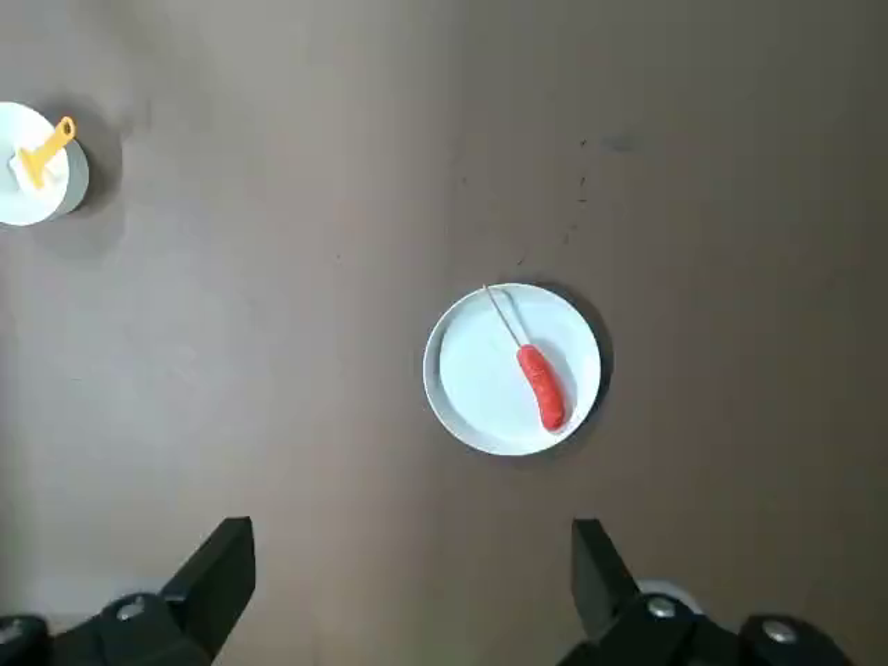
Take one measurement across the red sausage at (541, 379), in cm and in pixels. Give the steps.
Actual span ≈ 9.2 cm
Edges: (528, 345), (559, 426)
Span in pixels = √((559 − 528)² + (426 − 345)²) = 87 px
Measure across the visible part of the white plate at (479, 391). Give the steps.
Actual span ≈ 18.3 cm
Edges: (423, 369), (600, 369)
Span in pixels = 600 − 423 = 177 px
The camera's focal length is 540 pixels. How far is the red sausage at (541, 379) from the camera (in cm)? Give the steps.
Distance = focal length × actual span / span in pixels = 540 × 9.2 / 87 = 57.1 cm
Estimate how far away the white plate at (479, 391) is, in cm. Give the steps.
Distance = focal length × actual span / span in pixels = 540 × 18.3 / 177 = 55.8 cm
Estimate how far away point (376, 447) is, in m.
0.60
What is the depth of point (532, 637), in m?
0.62
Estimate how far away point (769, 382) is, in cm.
55.3
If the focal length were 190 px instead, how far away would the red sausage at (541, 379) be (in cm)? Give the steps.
Distance = focal length × actual span / span in pixels = 190 × 9.2 / 87 = 20.1 cm
